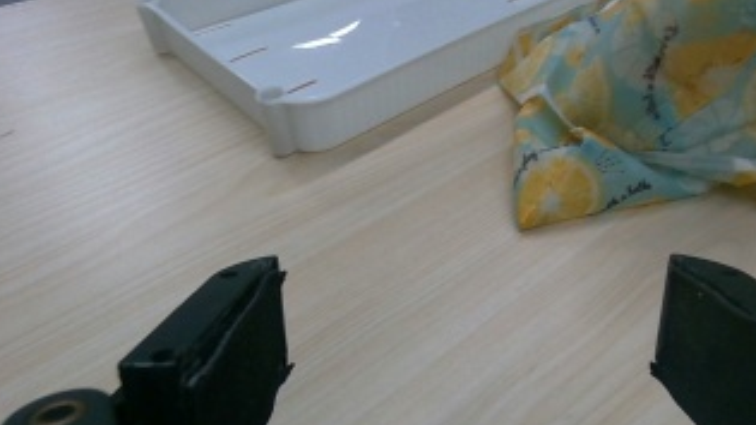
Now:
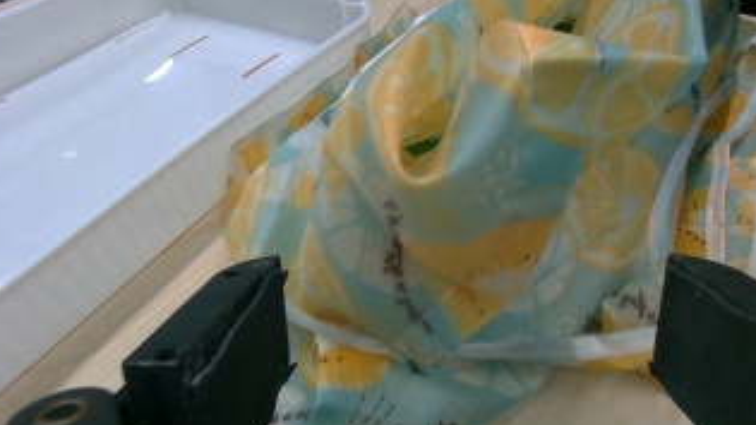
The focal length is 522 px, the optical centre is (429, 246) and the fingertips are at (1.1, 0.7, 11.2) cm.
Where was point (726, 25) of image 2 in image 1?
out of view
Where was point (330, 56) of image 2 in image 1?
out of view
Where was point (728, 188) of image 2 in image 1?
out of view
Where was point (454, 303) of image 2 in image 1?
[680, 98]
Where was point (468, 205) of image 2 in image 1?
[727, 12]
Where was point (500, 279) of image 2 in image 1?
[719, 73]
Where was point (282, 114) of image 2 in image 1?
[548, 20]
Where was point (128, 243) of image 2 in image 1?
[440, 74]
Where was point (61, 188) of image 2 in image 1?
[393, 40]
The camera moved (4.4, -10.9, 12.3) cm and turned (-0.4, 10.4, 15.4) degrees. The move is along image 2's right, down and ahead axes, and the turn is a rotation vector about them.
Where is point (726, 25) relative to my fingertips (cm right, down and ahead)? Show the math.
Match in image 1: out of view, so can't triangulate
Depth by eye ~ 25.1 cm
Right of the camera ~ 14.5 cm
Down from the camera ~ -10.8 cm
Offset = (right, down, depth) - fingertips = (14.5, -10.8, 25.1) - (1.1, 0.7, 11.2) = (13.4, -11.5, 13.9) cm
Between the fingers? no
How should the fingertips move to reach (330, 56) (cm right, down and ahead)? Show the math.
Match in image 1: out of view, so can't triangulate
Depth by eye ~ 27.5 cm
Right of the camera = (x - centre x) * depth / focal length = (330 - 429) * 27.5 / 522 = -5.2 cm
Down from the camera = (y - centre y) * depth / focal length = (56 - 246) * 27.5 / 522 = -10.0 cm
Offset = (right, down, depth) - fingertips = (-5.2, -10.0, 27.5) - (1.1, 0.7, 11.2) = (-6.3, -10.7, 16.3) cm
Between the fingers? no
